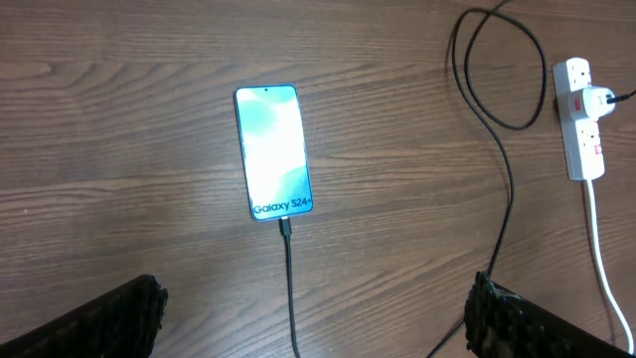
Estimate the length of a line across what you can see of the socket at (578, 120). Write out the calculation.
True size ≈ 20.4 cm
Edge pixels: (569, 58), (588, 178)
Apparent size = sqrt((588 - 569)^2 + (178 - 58)^2) = 121 px
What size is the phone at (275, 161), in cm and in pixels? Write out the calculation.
True size ≈ 15.6 cm
Edge pixels: (264, 86), (283, 216)
Apparent size = sqrt((283 - 264)^2 + (216 - 86)^2) = 131 px
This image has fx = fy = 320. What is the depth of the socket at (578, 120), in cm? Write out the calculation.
Depth = focal length * true size / apparent size = 320 * 20.4 / 121 = 54.0 cm
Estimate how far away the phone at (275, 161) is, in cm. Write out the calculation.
Depth = focal length * true size / apparent size = 320 * 15.6 / 131 = 38.1 cm
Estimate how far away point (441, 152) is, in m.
0.47
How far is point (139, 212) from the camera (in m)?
0.34
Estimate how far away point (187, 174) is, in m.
0.36
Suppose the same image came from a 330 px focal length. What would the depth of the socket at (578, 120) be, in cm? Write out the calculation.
Depth = focal length * true size / apparent size = 330 * 20.4 / 121 = 55.6 cm
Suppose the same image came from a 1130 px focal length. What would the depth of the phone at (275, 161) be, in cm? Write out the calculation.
Depth = focal length * true size / apparent size = 1130 * 15.6 / 131 = 134.6 cm
